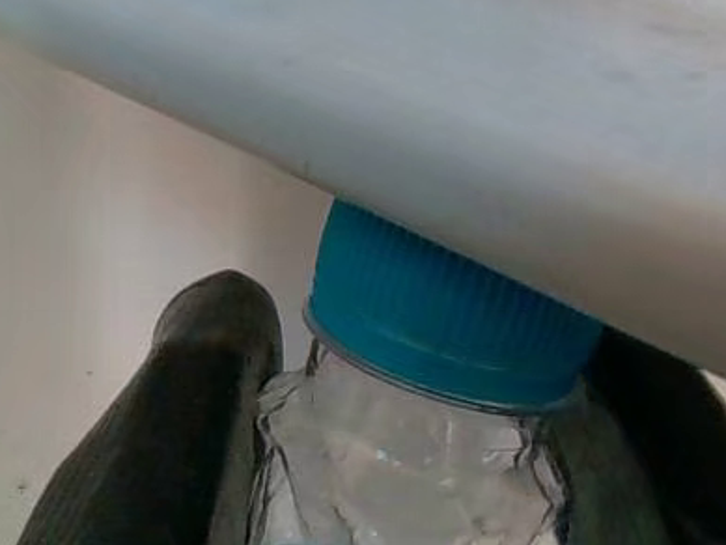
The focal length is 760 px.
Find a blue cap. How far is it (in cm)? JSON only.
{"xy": [448, 314], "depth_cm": 7.2}
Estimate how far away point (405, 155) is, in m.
0.076
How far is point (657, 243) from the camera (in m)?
0.075
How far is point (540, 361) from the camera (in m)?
0.073
